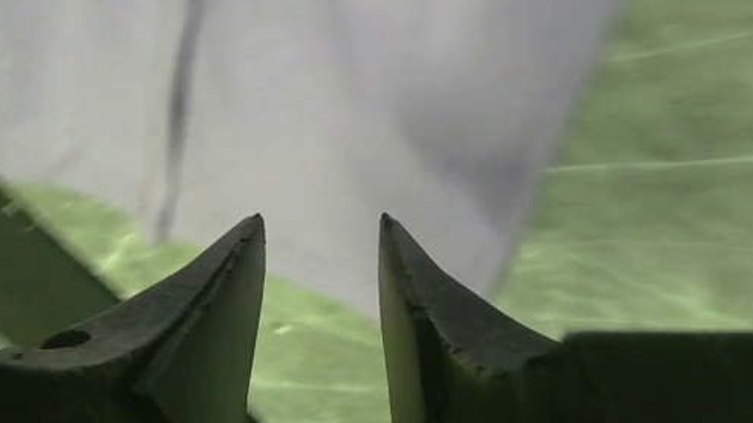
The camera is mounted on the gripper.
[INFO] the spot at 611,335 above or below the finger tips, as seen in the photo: Below.
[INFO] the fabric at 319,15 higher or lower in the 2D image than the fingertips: Higher.
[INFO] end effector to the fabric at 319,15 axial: 8.0 centimeters.
